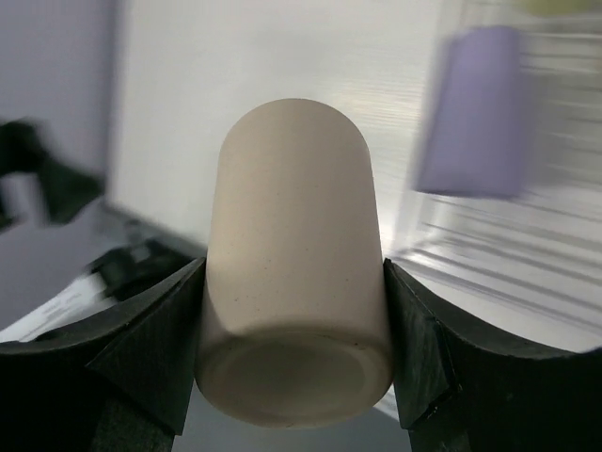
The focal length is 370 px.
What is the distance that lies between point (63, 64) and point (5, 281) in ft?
1.403

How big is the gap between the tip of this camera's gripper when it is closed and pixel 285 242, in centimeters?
3.8

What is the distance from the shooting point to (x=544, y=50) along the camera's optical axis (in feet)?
1.148

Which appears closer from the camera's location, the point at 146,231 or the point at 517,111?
the point at 517,111

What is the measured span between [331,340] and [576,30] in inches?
15.46

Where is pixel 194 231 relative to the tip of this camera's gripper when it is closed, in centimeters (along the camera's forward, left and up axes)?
(52.5, 20.3, 0.5)

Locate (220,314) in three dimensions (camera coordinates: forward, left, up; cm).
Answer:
(10.5, 2.5, -2.6)

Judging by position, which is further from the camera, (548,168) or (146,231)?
(146,231)

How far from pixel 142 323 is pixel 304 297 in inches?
1.63

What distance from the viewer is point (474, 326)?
84mm

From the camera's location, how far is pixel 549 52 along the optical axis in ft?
1.140

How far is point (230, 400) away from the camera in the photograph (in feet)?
0.383

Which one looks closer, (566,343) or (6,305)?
(566,343)

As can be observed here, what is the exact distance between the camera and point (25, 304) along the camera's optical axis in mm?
750

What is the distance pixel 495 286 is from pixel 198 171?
49.9cm

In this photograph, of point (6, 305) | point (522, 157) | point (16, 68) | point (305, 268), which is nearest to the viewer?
point (305, 268)

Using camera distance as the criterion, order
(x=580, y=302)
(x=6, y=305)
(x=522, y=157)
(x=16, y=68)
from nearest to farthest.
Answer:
1. (x=522, y=157)
2. (x=580, y=302)
3. (x=16, y=68)
4. (x=6, y=305)

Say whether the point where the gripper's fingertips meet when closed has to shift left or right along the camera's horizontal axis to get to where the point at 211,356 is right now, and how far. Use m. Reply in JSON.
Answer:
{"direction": "left", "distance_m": 0.022}

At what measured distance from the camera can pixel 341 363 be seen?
0.109m

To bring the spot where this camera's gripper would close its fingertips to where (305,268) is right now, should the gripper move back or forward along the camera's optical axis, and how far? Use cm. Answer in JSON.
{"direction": "back", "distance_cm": 4.2}

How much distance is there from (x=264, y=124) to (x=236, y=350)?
9.3 centimetres

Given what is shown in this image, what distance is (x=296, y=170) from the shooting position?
13.4 cm

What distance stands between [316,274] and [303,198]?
3.0 cm

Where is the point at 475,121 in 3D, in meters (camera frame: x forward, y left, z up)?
(0.282, -0.128, 0.079)

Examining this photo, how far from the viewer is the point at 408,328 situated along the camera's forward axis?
4.31 inches

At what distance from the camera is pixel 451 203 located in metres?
0.410

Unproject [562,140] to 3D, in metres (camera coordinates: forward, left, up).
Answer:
(0.347, -0.241, 0.079)
